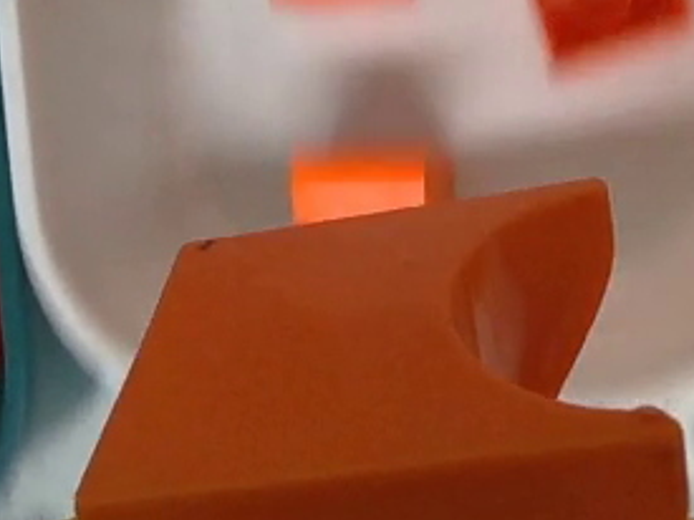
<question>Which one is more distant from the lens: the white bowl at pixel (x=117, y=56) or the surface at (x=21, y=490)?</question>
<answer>the surface at (x=21, y=490)</answer>
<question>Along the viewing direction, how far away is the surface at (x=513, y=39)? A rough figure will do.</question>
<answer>about 235 mm</answer>
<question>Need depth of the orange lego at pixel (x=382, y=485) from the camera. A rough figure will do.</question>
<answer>about 60 mm</answer>
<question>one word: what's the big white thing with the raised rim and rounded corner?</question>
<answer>Container</answer>
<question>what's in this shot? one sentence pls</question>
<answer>A large orange piece with a curved cutout fills the foreground, with a few orange and red pieces behind it in a pale container with rounded corners.</answer>
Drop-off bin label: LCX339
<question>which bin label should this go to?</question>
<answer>Bin LCX339</answer>
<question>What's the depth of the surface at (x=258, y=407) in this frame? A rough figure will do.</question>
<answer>about 69 mm</answer>
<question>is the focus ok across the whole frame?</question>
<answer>No, the foreground is fairly sharp but the background is blurry.</answer>
